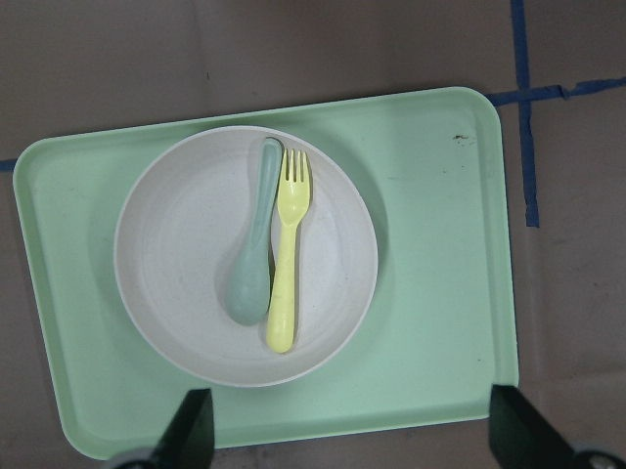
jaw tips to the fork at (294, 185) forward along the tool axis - 19.2cm.
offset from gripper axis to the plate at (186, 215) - Left 11.4cm, up 5.3cm.
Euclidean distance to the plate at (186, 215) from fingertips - 23.7cm.
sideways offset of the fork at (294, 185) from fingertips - Left 2.9cm.
